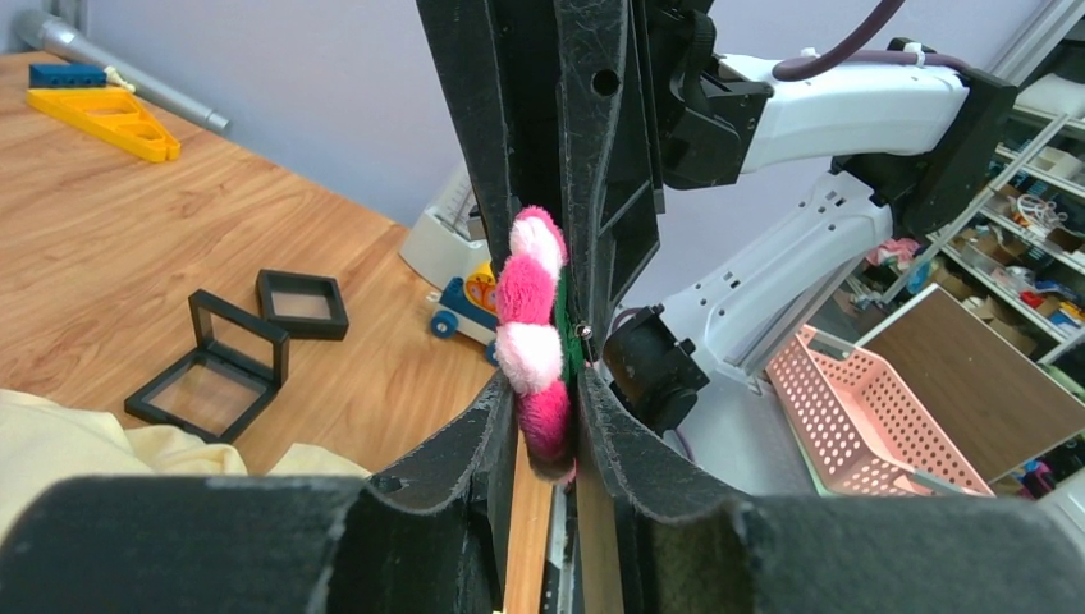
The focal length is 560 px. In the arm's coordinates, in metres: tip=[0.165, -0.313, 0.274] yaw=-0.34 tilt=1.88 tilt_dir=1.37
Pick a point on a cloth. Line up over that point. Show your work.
Cloth: pixel (62, 441)
Where the gripper would land: (547, 376)
Offset right in the image ~ -0.159 m
Offset up in the image ~ 0.055 m (as if seen from straight overhead; perspective puts the point's pixel below the landing spot)
Image right, in the arm's axes = (cos(yaw), sin(yaw)) = (cos(-0.34), sin(-0.34)) = (0.943, -0.333)
Image up, in the arm's axes = (-sin(yaw), cos(yaw)) = (0.333, 0.943)
Move = offset right * image right + offset up * image up = -0.159 * (0.943, -0.333) + 0.055 * (0.333, 0.943) = (-0.132, 0.105) m
Target = tip + move = (0.165, -0.313) + (-0.132, 0.105) = (0.033, -0.208) m
Distance to move = sqrt((-0.132)**2 + 0.105**2) = 0.169 m
Lined up before moving (within 0.02 m)? 0.169 >= 0.02, so no
